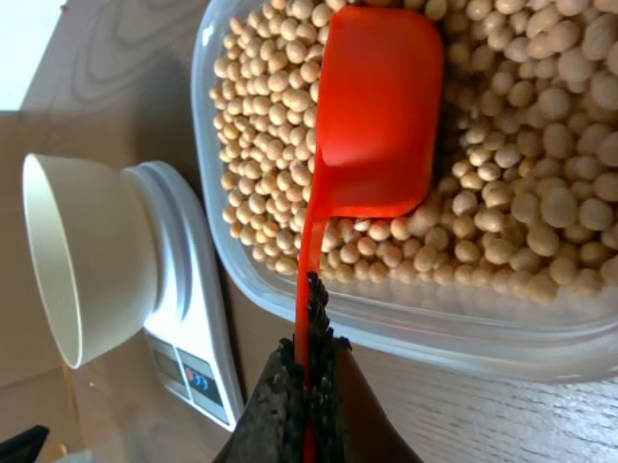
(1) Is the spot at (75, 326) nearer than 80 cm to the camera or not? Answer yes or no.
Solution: Yes
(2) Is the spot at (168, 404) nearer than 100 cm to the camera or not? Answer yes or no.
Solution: Yes
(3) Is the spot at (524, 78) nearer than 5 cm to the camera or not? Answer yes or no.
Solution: No
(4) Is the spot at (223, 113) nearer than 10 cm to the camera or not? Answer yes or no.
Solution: No
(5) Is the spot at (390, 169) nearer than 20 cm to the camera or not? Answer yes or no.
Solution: Yes
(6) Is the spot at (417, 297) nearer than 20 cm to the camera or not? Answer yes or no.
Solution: Yes
